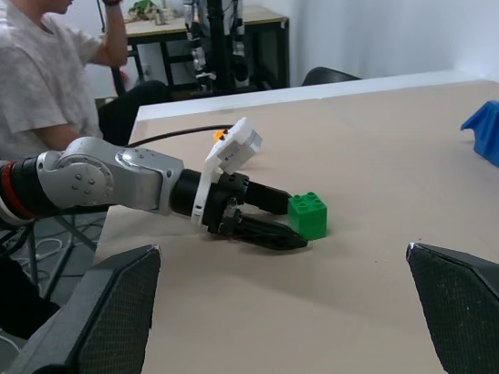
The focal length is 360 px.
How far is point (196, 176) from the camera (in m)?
0.363
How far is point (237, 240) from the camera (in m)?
0.367
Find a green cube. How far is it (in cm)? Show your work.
Pixel: (307, 212)
Opposite edges: (307, 193), (307, 239)
Span in the image = 239 - 193 = 46 px
Actual span ≈ 4.7 cm
Distance from the camera = focal length * actual span / span in the image = 360 * 4.7 / 46 = 36.8 cm
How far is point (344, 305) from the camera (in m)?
0.293
